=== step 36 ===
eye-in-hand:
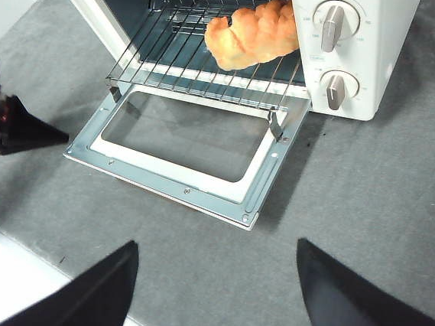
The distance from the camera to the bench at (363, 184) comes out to 35.8 centimeters.
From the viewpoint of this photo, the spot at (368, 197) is 34.9 centimeters away.
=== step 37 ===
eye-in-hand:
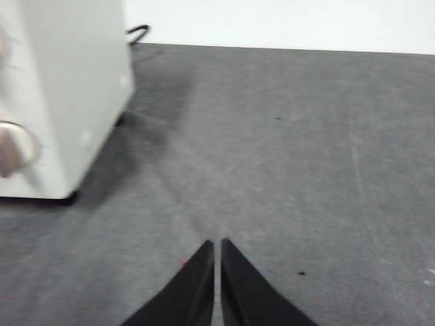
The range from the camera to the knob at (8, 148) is 23.3 centimeters.
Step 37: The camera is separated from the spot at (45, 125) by 23.4 centimeters.
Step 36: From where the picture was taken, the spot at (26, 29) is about 77.8 centimeters away.
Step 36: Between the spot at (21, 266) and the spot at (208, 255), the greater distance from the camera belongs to the spot at (21, 266).
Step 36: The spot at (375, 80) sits 31.4 centimeters from the camera.
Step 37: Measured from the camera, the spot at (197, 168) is 35.4 centimeters away.
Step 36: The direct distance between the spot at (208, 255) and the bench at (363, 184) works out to 17.8 centimeters.
